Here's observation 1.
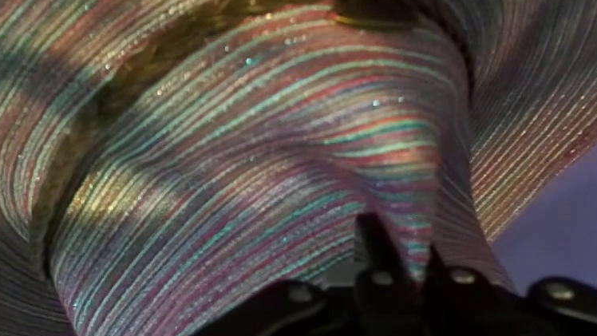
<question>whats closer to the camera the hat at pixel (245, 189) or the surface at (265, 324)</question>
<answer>The hat at pixel (245, 189) and the surface at (265, 324) differ in depth, and the closer of them is the surface at (265, 324).</answer>
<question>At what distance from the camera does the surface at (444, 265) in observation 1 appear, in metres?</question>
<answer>From the look of it, the surface at (444, 265) in observation 1 is 0.137 m from the camera.</answer>
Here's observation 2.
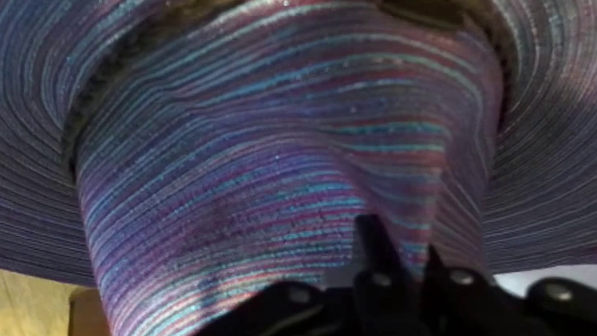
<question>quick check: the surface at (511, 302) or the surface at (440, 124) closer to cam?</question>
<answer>Comparing how far the surface at (511, 302) and the surface at (440, 124) are from the camera, the nearer is the surface at (511, 302).</answer>
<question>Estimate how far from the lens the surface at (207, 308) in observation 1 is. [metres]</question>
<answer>The depth of the surface at (207, 308) in observation 1 is 0.169 m.</answer>
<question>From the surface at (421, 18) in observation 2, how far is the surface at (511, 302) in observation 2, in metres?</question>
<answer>The distance separating the surface at (421, 18) in observation 2 and the surface at (511, 302) in observation 2 is roughly 0.087 m.</answer>
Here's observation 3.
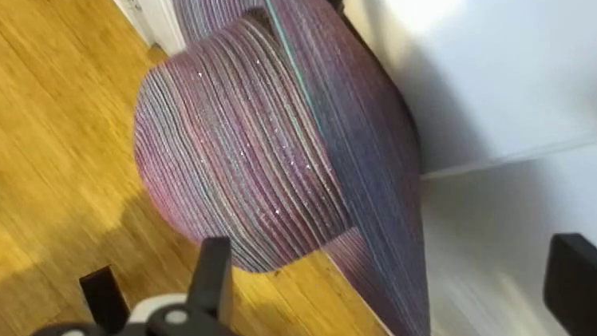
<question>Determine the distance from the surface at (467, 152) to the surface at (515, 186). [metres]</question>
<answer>The estimated distance from the surface at (515, 186) to the surface at (467, 152) is 0.030 m.</answer>
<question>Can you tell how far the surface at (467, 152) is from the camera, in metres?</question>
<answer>The surface at (467, 152) appears at a camera distance of 0.300 m.</answer>
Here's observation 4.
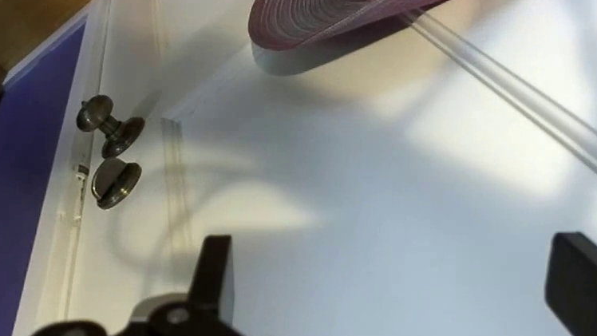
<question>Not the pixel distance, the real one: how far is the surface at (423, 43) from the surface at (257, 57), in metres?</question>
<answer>The surface at (423, 43) and the surface at (257, 57) are 0.236 m apart.</answer>
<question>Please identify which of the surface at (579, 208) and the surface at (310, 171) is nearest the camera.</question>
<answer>Between the surface at (579, 208) and the surface at (310, 171), the one that comes first in depth is the surface at (579, 208).</answer>
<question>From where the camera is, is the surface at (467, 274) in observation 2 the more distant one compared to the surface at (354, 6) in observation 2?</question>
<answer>no</answer>
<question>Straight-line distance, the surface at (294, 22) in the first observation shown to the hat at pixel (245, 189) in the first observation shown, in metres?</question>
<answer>Going straight from the surface at (294, 22) in the first observation shown to the hat at pixel (245, 189) in the first observation shown covers 0.056 m.</answer>
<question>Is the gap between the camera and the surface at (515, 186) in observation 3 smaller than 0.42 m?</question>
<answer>yes</answer>
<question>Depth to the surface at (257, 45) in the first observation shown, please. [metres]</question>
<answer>The z-distance from the camera to the surface at (257, 45) in the first observation shown is 0.183 m.</answer>
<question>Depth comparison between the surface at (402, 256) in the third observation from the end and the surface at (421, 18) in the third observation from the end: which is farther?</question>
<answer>Out of the surface at (402, 256) in the third observation from the end and the surface at (421, 18) in the third observation from the end, the one further from the camera is the surface at (421, 18) in the third observation from the end.</answer>
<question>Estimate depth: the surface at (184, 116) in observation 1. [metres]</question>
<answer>Seen from the camera, the surface at (184, 116) in observation 1 lies at a depth of 0.182 m.</answer>
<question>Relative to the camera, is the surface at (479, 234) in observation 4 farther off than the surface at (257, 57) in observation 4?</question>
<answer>no</answer>
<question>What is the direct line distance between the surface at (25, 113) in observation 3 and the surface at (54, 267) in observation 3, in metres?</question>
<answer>Measured in 3D, the distance from the surface at (25, 113) in observation 3 to the surface at (54, 267) in observation 3 is 0.357 m.</answer>
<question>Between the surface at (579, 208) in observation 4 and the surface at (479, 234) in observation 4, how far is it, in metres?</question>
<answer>Going straight from the surface at (479, 234) in observation 4 to the surface at (579, 208) in observation 4 covers 0.052 m.</answer>
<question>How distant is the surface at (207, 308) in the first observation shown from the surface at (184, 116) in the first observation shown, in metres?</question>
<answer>The surface at (184, 116) in the first observation shown and the surface at (207, 308) in the first observation shown sit about 0.059 m from each other.</answer>
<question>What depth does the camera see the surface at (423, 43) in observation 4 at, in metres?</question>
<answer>Seen from the camera, the surface at (423, 43) in observation 4 lies at a depth of 0.493 m.</answer>
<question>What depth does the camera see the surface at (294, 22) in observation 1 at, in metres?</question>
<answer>Measured from the camera, the surface at (294, 22) in observation 1 is 0.188 m away.</answer>
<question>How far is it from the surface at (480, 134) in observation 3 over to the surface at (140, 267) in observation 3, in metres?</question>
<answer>Straight-line distance, the surface at (480, 134) in observation 3 to the surface at (140, 267) in observation 3: 1.169 m.</answer>
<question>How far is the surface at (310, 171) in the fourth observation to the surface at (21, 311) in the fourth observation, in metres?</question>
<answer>Going straight from the surface at (310, 171) in the fourth observation to the surface at (21, 311) in the fourth observation covers 0.304 m.</answer>
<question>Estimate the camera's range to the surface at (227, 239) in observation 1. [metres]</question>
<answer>The camera sees the surface at (227, 239) in observation 1 at a depth of 0.170 m.</answer>
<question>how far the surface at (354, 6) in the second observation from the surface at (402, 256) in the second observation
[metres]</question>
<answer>The surface at (354, 6) in the second observation and the surface at (402, 256) in the second observation sit about 0.071 m from each other.</answer>
